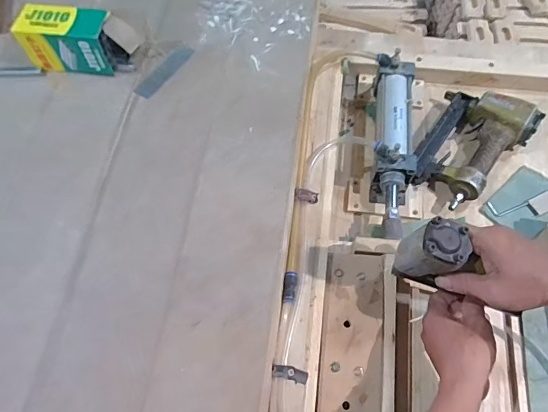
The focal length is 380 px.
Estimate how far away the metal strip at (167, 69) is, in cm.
55.2
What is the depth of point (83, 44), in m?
0.499
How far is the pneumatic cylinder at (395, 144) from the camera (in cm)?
61.5
